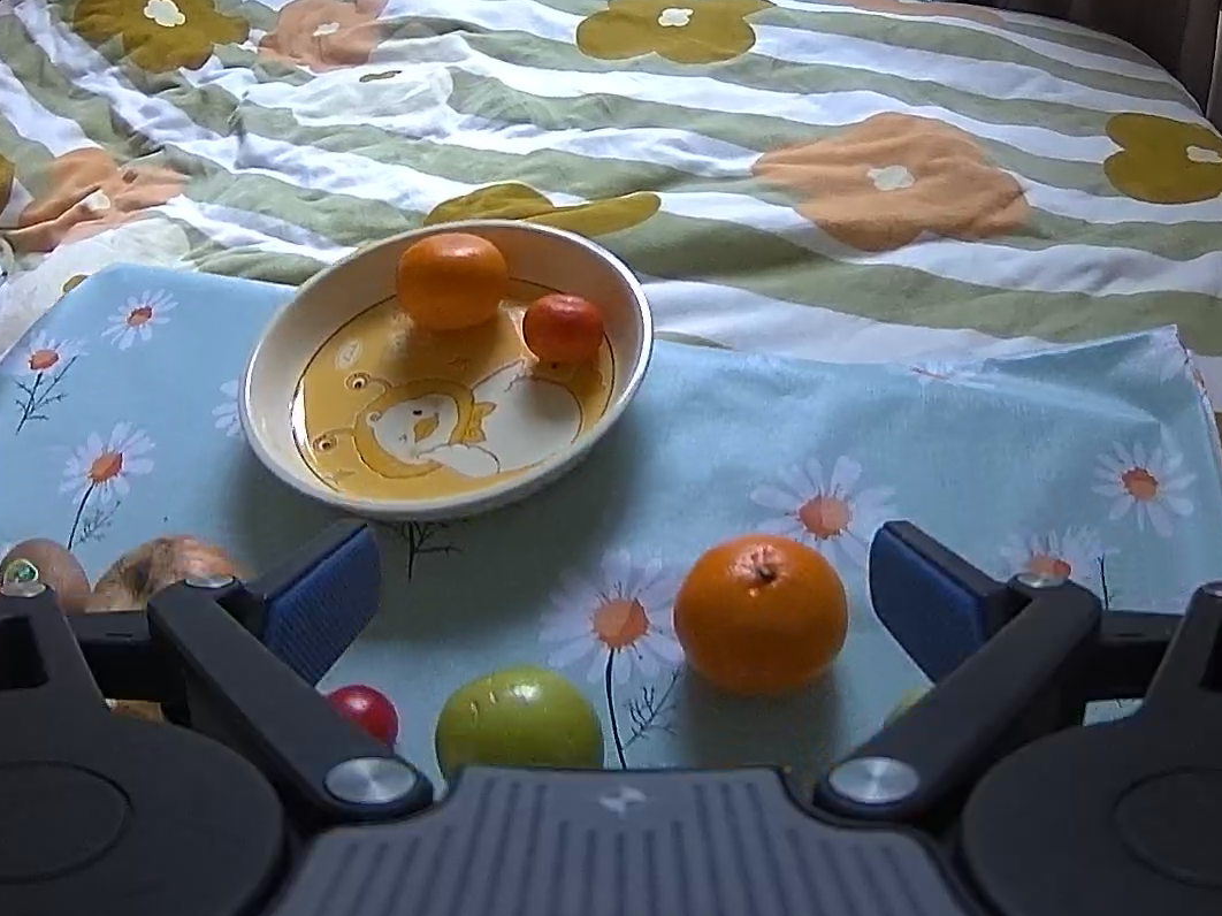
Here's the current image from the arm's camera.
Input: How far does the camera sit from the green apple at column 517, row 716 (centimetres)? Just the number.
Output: 24
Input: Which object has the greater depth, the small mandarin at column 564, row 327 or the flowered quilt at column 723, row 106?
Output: flowered quilt
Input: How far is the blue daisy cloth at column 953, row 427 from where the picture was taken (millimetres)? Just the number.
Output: 380
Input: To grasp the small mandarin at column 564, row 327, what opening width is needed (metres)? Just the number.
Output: 0.04
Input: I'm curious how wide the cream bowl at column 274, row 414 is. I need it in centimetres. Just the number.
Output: 20
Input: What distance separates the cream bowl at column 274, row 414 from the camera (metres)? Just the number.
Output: 0.39
